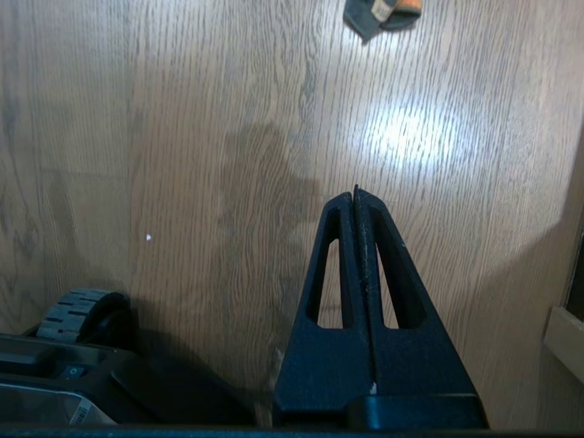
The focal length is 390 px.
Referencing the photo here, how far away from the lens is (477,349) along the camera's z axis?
56.7 cm

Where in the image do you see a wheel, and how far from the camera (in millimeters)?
(83, 313), 498 millimeters

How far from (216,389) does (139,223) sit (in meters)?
0.261

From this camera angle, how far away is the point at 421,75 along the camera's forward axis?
504 millimetres

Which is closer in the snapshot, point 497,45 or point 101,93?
point 497,45

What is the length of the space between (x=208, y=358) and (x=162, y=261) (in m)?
0.165

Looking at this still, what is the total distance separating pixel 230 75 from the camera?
1.743 ft

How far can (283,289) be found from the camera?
0.576 m

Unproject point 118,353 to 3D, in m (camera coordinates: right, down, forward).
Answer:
(-0.182, 0.140, 0.422)

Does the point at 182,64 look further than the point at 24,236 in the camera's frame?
No

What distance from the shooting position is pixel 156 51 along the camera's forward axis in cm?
53.7

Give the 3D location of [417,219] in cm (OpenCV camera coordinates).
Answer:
(17.6, -0.1, 53.7)

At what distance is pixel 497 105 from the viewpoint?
0.499 m

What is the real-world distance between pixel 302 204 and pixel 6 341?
363 millimetres

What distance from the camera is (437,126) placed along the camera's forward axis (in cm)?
51.3

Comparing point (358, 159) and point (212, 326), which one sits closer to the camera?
point (358, 159)

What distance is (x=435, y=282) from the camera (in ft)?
1.805

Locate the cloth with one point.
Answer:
[381,12]

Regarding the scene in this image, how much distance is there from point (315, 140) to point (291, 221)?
0.117 meters
